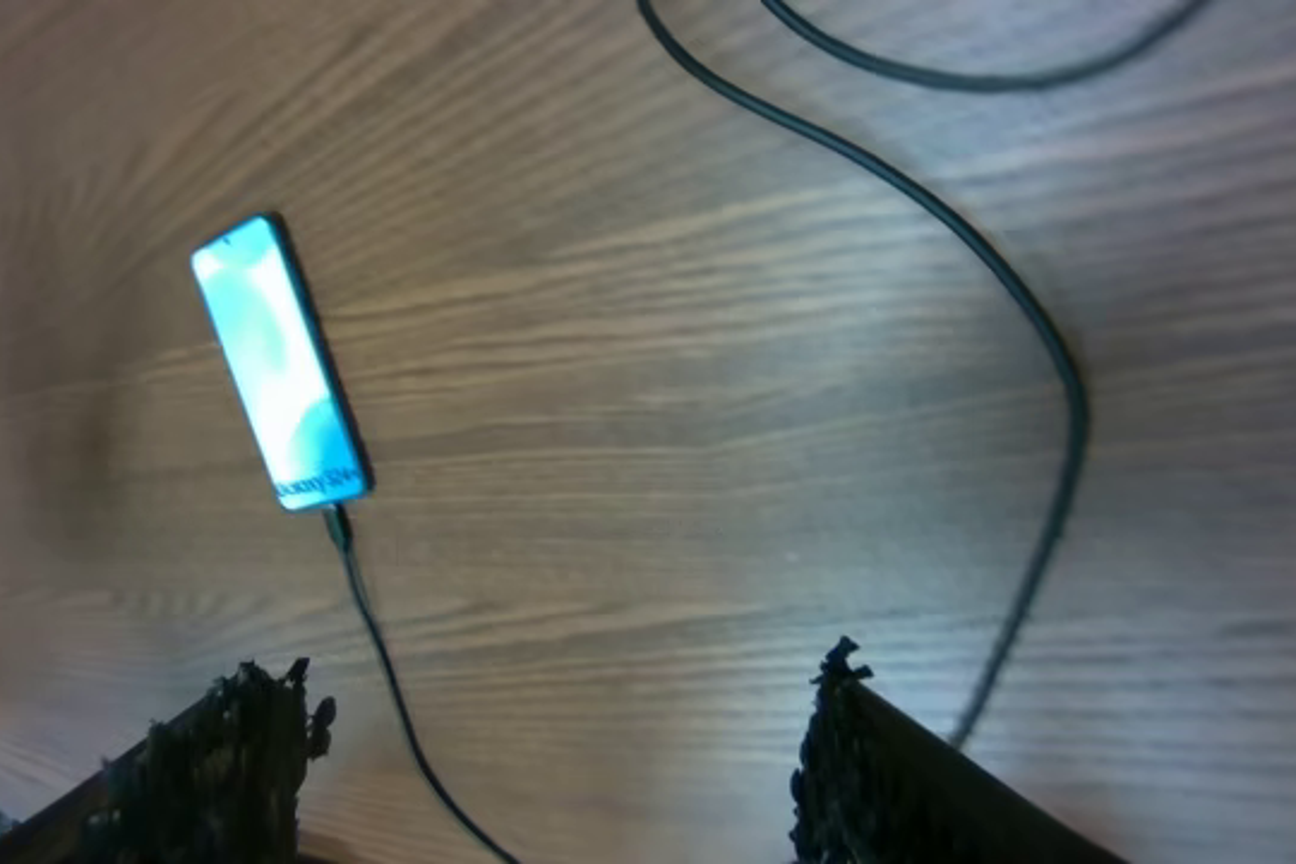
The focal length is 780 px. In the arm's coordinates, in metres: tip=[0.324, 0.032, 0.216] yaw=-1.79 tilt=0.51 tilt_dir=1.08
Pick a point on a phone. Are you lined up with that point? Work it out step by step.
Phone: at (246, 267)
Spot straight below the gripper: (856, 364)
Offset right in the image ≈ -0.314 m
Offset up in the image ≈ 0.020 m
Image right, in the arm's axes = (cos(yaw), sin(yaw)) = (cos(-1.79), sin(-1.79)) = (-0.217, -0.976)
Image up, in the arm's axes = (-sin(yaw), cos(yaw)) = (0.976, -0.217)
Move = offset right · image right + offset up · image up = -0.314 · (-0.217, -0.976) + 0.020 · (0.976, -0.217) = (0.088, 0.302) m
Goal = tip + move = (0.324, 0.032) + (0.088, 0.302) = (0.412, 0.334) m
Length of the move = √(0.088² + 0.302²) = 0.315 m
Lined up (within 0.02 m)? 0.315 ≥ 0.02, so no
